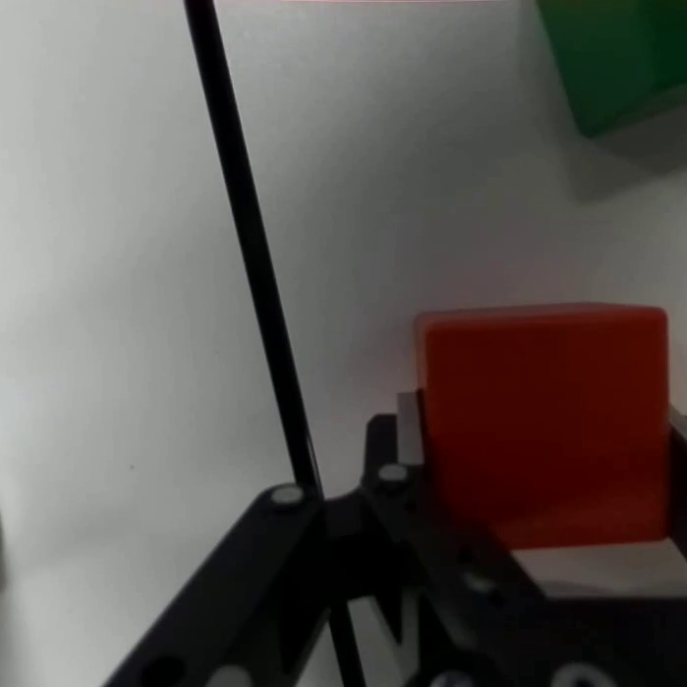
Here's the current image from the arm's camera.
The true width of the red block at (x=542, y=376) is 5 cm.
